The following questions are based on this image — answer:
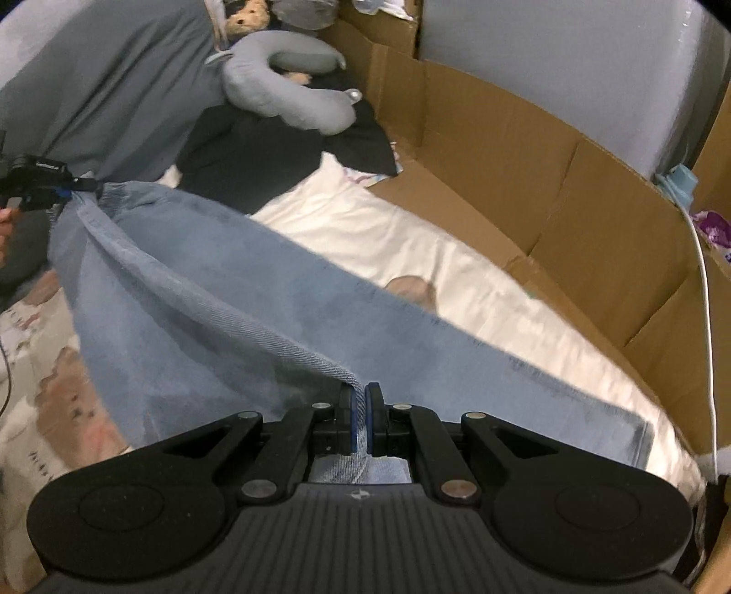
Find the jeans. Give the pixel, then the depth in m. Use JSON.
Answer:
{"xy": [273, 311], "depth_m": 0.390}

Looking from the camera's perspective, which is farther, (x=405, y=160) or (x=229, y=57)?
(x=405, y=160)

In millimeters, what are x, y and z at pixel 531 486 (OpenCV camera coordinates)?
(32, 33, 54)

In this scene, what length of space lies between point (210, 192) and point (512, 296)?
474 mm

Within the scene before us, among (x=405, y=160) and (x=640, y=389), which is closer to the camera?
(x=640, y=389)

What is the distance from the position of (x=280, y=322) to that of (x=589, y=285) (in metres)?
0.42

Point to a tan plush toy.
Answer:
(249,18)

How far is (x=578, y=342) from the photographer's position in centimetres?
38.3

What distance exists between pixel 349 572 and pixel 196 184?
57.7 centimetres

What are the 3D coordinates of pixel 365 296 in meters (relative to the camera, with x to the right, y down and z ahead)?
(-0.004, -0.021, 0.399)

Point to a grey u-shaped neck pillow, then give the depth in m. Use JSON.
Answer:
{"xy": [292, 87], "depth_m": 0.458}

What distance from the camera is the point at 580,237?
388mm

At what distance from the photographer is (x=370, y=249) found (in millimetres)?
458

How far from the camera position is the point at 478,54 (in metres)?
0.38

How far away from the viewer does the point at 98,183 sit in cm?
44.9

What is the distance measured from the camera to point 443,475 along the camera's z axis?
0.198 ft

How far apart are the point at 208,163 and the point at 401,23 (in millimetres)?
405

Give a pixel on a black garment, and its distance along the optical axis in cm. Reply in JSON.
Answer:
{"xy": [273, 151], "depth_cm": 46.1}

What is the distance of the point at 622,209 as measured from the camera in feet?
1.02

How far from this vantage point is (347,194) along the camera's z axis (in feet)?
1.67

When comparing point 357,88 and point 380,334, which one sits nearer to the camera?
point 380,334
